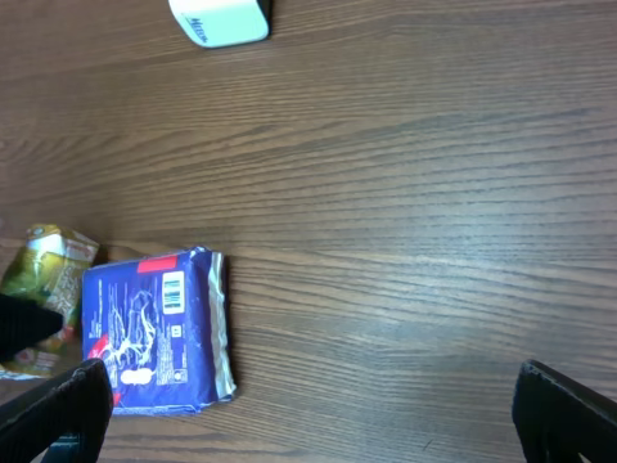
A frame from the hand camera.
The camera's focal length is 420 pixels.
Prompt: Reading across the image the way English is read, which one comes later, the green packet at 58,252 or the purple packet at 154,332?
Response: the purple packet

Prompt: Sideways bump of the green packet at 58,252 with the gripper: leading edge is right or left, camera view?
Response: left

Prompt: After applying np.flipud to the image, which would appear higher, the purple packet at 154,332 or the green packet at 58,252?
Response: the purple packet

